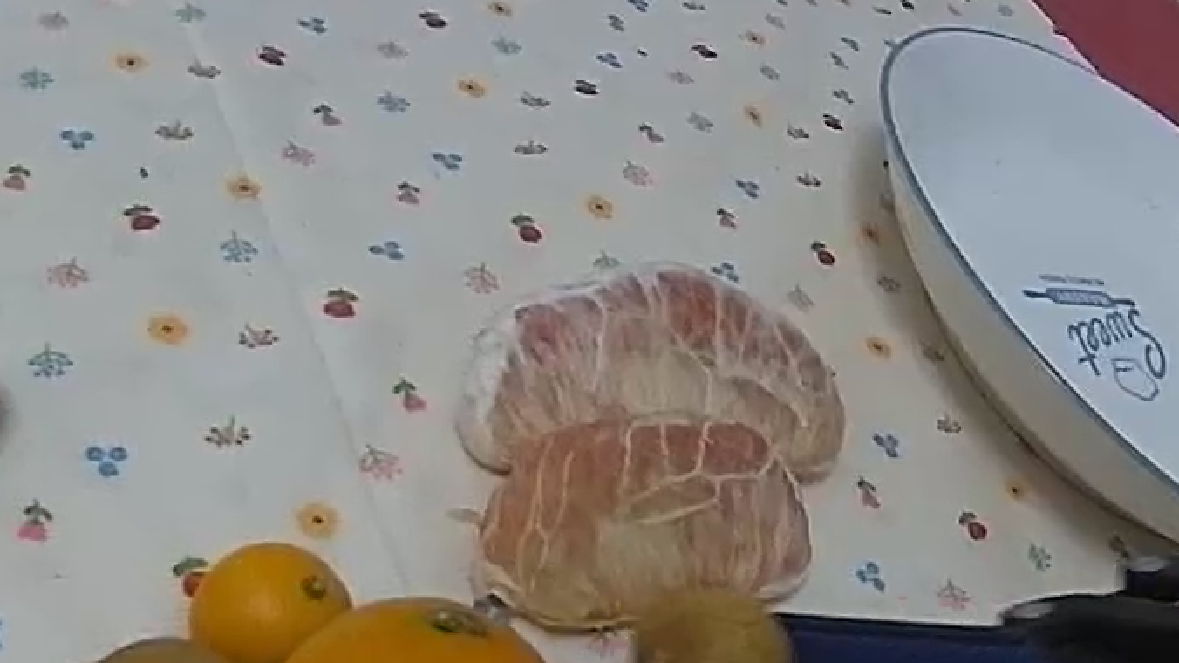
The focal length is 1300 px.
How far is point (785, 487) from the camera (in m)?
0.251
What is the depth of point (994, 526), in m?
0.286
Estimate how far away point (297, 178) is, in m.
0.290
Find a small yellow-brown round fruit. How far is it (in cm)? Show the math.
Pixel: (708, 639)
Endpoints: (633, 635), (791, 651)
Span in pixels = sqrt((791 - 633)^2 + (651 - 635)^2) = 159 px
True span: about 2.5 cm
Depth = focal length * true span / span in pixels = 1300 * 2.5 / 159 = 20.4 cm
